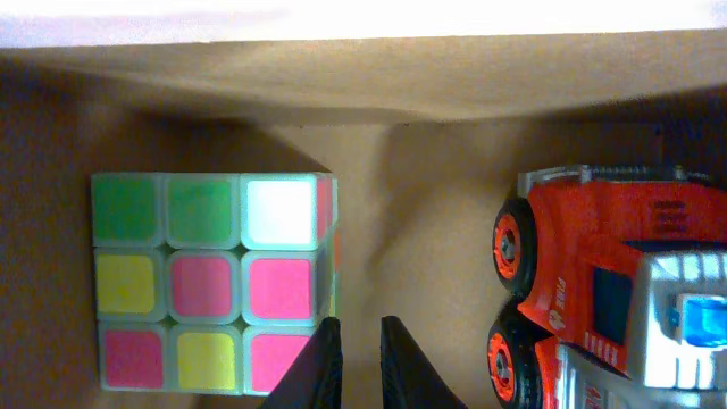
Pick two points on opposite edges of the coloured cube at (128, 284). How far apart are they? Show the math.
Actual size ≈ 1.9 cm
Endpoints: (97, 284), (163, 284)
Apparent size = 163 − 97 = 66 px
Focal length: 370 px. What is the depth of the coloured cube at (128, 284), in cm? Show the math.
Depth = focal length × actual size / apparent size = 370 × 1.9 / 66 = 10.7 cm
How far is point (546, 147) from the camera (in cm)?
14.3
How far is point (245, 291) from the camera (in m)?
0.11
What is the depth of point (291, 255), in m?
0.10
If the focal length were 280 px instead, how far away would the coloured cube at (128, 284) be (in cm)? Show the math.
Depth = focal length × actual size / apparent size = 280 × 1.9 / 66 = 8.1 cm
